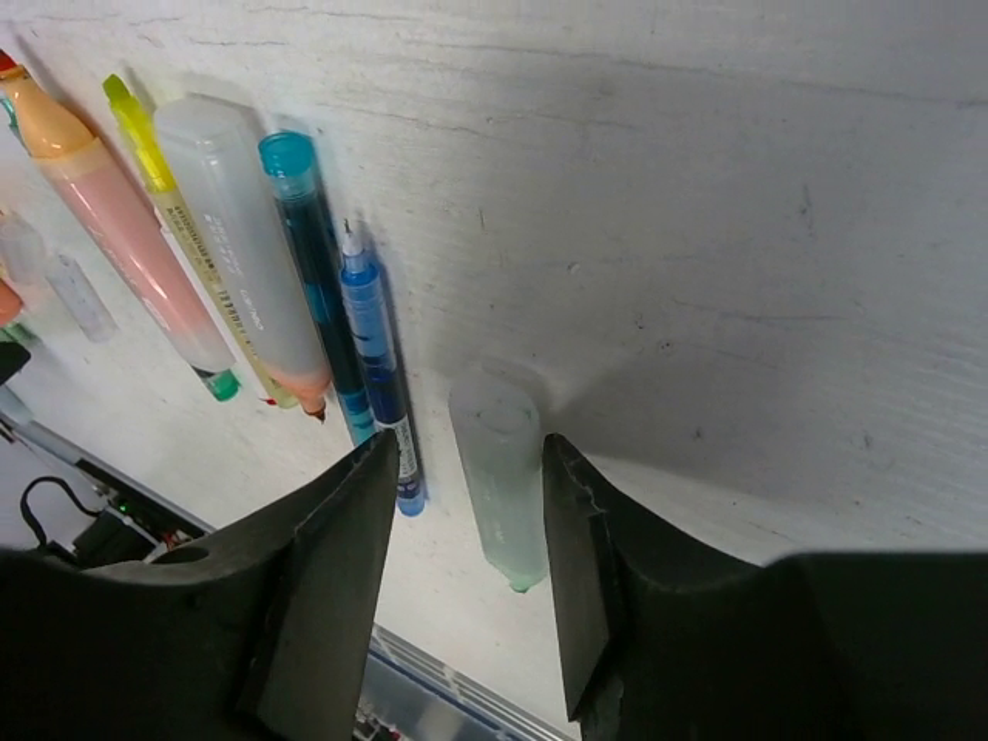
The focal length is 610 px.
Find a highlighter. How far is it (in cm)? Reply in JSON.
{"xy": [207, 139], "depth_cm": 12.1}
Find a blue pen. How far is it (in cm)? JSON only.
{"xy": [362, 286], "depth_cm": 13.6}
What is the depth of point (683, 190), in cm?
9.0
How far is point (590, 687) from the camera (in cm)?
8.4
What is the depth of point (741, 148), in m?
0.082
